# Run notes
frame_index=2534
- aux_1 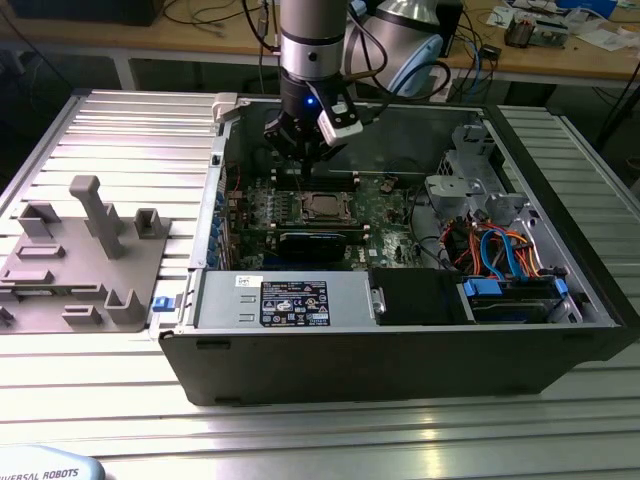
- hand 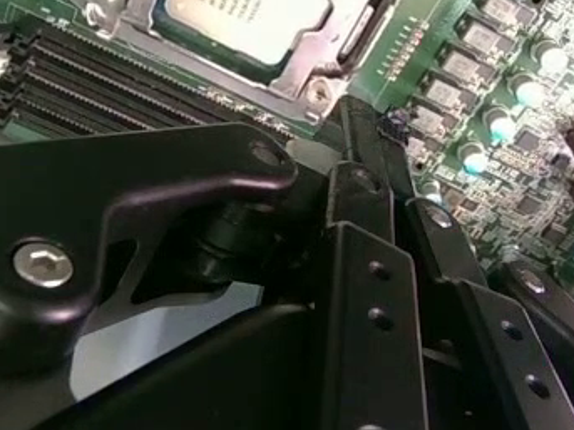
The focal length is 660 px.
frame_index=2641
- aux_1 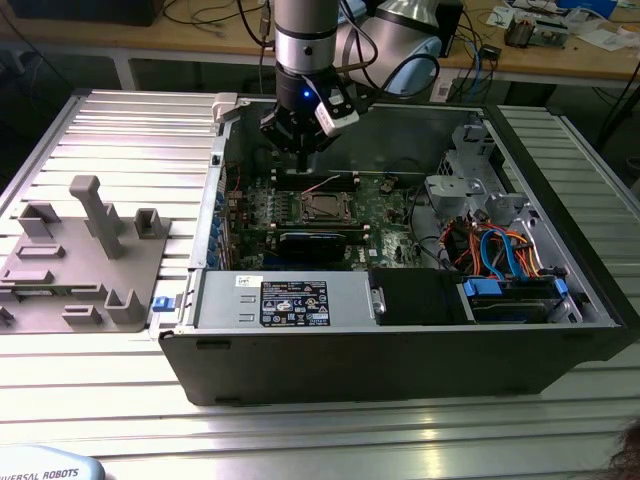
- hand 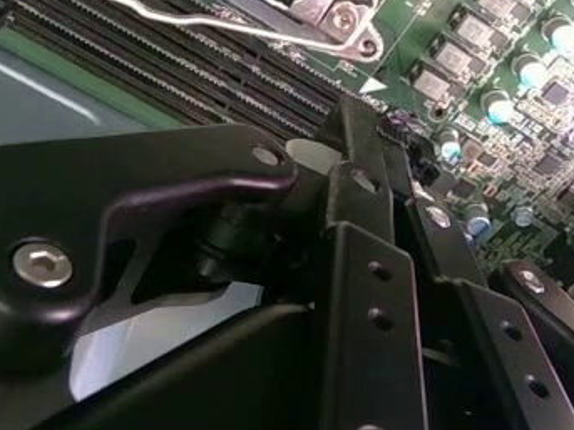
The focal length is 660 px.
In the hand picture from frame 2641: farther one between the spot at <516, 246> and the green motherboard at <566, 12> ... The spot at <516, 246>.
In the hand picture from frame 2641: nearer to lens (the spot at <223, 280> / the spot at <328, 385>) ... The spot at <328, 385>.
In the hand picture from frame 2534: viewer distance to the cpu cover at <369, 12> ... 19 centimetres.
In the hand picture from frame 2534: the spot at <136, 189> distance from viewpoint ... 9 centimetres.
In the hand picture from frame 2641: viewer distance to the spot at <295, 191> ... 11 centimetres.
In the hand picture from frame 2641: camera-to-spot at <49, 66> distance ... 21 centimetres.
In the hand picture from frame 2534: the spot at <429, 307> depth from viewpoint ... 11 centimetres.
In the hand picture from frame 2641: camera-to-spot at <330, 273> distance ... 9 centimetres.
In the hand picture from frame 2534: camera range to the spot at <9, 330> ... 7 centimetres.
